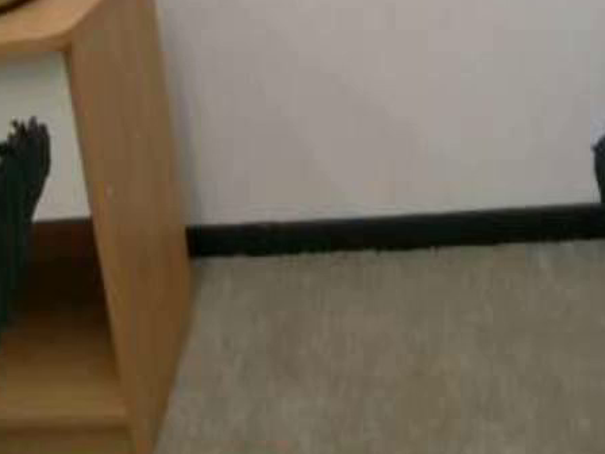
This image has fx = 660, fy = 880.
front-most of point x=575, y=162, point x=227, y=424 - Point x=227, y=424
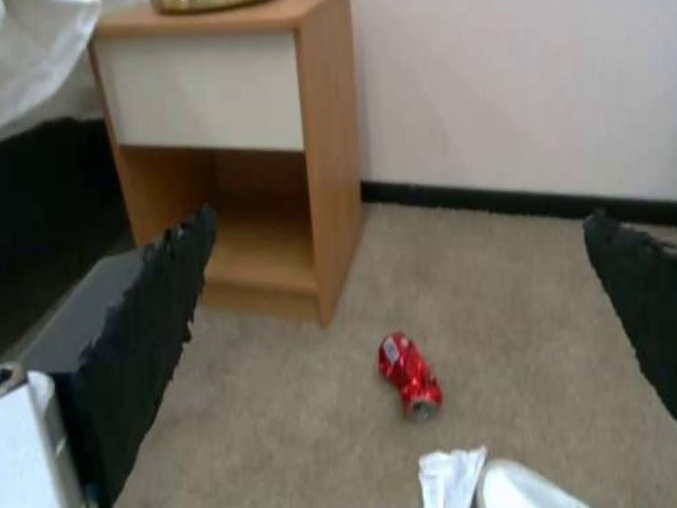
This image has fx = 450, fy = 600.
front-most of the carpet at pixel x=518, y=297, the red can at pixel x=409, y=375 - The red can
